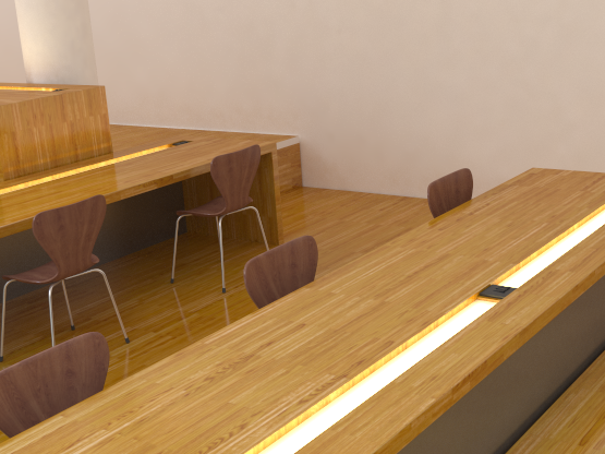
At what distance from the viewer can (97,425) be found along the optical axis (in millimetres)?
2224

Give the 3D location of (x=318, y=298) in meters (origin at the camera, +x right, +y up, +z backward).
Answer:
(0.05, -0.22, -2.94)

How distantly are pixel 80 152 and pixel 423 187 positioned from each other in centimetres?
233

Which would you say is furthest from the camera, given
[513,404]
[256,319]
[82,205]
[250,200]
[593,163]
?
[593,163]

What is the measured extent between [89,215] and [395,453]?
2343mm

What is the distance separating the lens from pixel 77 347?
252 cm

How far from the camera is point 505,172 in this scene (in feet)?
20.0

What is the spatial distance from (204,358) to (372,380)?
0.46 meters

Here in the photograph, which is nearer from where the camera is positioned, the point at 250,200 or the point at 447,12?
the point at 250,200

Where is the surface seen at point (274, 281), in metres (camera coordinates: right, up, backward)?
(-0.09, -0.18, -3.17)

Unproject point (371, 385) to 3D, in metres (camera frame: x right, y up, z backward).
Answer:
(0.17, -0.39, -2.37)

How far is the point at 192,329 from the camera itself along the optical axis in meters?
4.45

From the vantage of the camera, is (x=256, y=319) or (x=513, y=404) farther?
(x=256, y=319)

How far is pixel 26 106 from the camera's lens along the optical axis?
507 centimetres

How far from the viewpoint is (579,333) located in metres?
3.01

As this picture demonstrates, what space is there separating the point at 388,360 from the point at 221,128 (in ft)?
16.8

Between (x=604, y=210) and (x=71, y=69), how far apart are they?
3421mm

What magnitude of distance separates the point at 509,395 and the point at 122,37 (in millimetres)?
5911

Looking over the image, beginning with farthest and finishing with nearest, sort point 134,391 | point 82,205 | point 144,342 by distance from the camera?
point 144,342 > point 82,205 > point 134,391

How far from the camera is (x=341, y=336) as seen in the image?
2.63m

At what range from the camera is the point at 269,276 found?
315 centimetres

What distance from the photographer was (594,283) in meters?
3.04

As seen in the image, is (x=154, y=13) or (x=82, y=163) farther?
(x=154, y=13)
